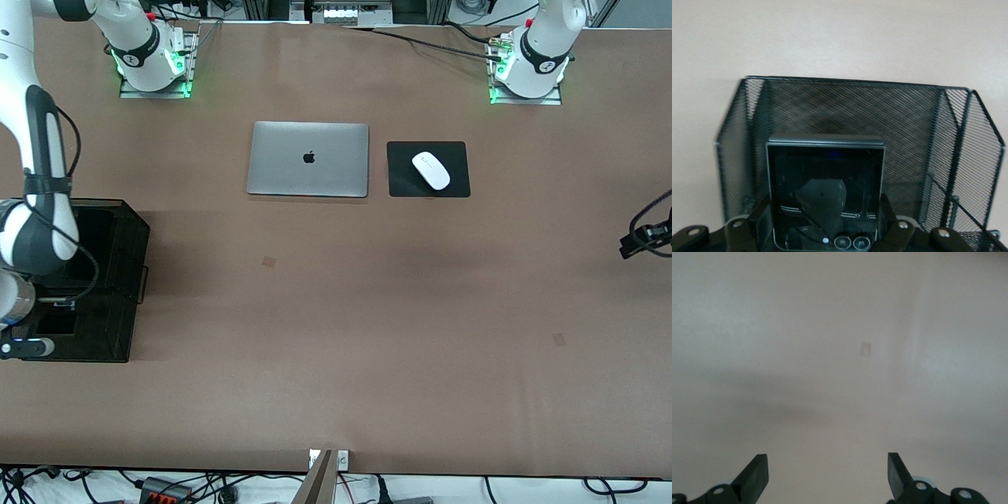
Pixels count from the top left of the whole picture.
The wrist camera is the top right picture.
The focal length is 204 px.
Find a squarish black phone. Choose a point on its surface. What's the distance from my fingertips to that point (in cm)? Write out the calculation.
Where the fingertips would meet: at (827, 200), depth ≈ 16.4 cm
Squarish black phone: at (826, 196), depth ≈ 13.2 cm
Ahead = object depth − fingertip depth = 13.2 − 16.4 = -3.2 cm
Right of the fingertips ≈ 0.1 cm
Down from the fingertips ≈ -1.4 cm
Distance = √(ahead² + right² + down²) = √((-3.2)² + 0.1² + (-1.4)²) = 3.5 cm
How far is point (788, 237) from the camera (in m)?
0.139
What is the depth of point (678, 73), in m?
0.256
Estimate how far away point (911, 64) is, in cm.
27.9
